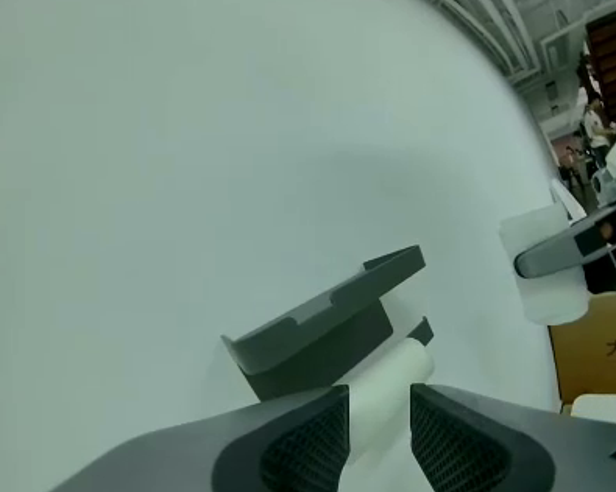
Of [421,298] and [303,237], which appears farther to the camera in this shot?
[421,298]

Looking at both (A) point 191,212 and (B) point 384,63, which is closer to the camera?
(A) point 191,212

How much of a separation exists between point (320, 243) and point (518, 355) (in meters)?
0.620

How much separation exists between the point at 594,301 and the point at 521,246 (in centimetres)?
85.4

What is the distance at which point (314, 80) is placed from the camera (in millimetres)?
342

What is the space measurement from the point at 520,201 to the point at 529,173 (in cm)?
60.8

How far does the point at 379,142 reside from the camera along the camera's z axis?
36.4 centimetres

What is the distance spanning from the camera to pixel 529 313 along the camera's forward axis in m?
0.151

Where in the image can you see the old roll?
(392, 374)

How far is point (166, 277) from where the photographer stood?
203 millimetres

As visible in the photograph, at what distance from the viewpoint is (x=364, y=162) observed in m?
0.335

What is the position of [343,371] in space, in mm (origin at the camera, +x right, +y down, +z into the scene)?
(32, 130, 223)

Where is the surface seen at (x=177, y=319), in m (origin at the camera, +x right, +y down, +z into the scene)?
(-0.115, 0.060, 0.196)

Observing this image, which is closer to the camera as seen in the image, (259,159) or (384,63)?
(259,159)

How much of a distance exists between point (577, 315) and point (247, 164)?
374 millimetres

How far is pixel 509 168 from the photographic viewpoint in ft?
2.460

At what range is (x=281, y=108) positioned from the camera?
300mm

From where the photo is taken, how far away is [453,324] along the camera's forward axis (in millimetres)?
327
